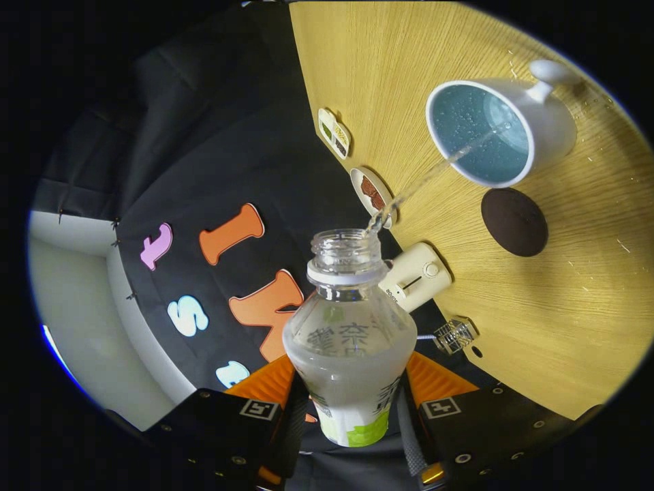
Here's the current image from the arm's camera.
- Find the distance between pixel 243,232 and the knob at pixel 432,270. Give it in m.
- Estimated: 0.67 m.
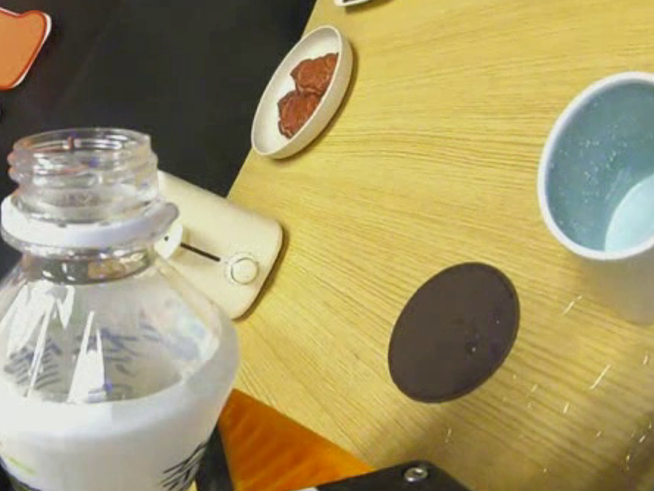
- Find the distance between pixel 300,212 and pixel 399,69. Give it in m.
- Estimated: 0.19 m.
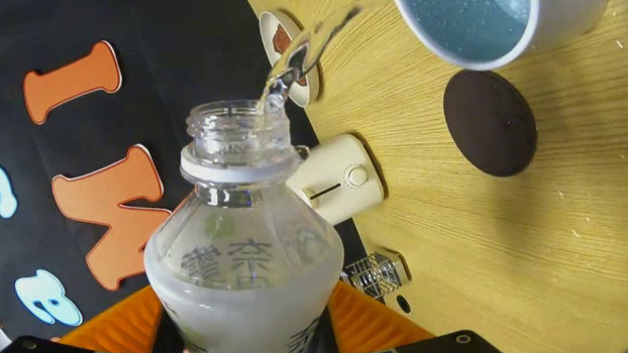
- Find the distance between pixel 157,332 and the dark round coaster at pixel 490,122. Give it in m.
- Estimated: 0.26 m.
